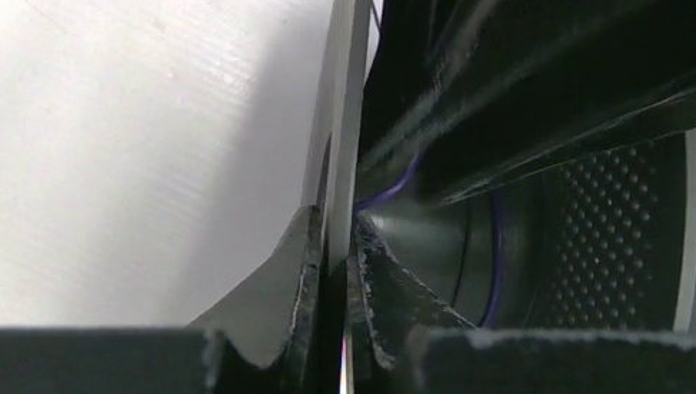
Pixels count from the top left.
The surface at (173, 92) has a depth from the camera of 11.6 inches.
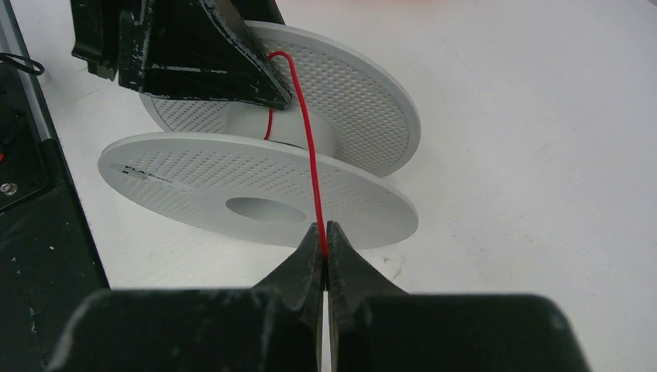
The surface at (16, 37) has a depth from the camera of 17.3 inches.
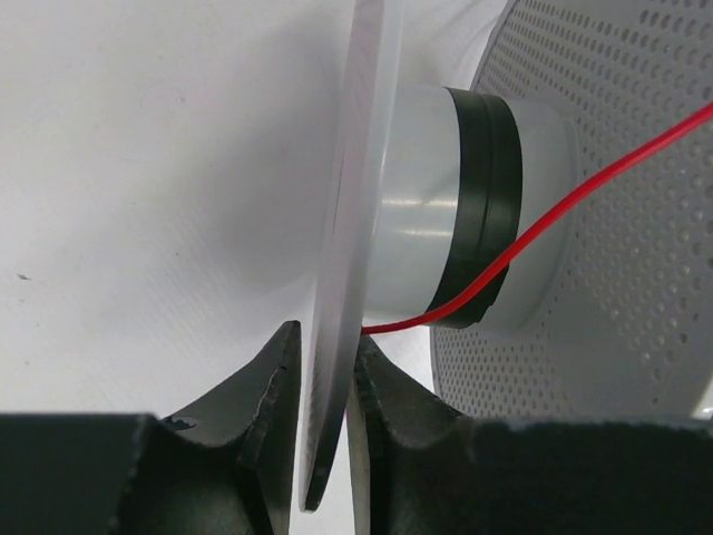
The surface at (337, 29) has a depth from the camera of 10.1 inches.
